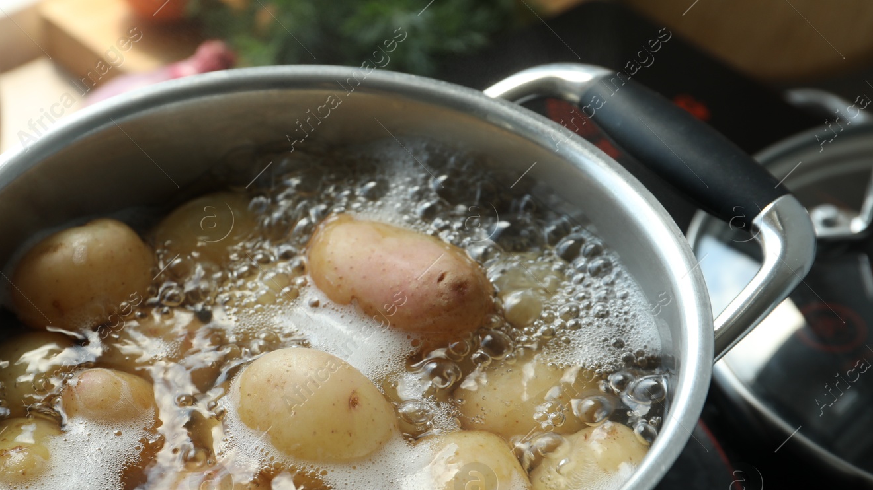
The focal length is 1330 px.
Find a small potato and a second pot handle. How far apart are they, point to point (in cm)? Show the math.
Small potato: pixel (400, 277), depth ≈ 43.6 cm
Second pot handle: pixel (688, 174), depth ≈ 43.7 cm
Gap across the image ≈ 10.1 cm
Depth gap = 43.7 - 43.6 = 0.1 cm
Straight-line distance = sqrt(gap across the image^2 + depth gap^2) = sqrt(10.1^2 + 0.1^2) = 10.1 cm
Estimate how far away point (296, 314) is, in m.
0.46
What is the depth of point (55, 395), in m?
0.43
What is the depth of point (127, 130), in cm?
45.0
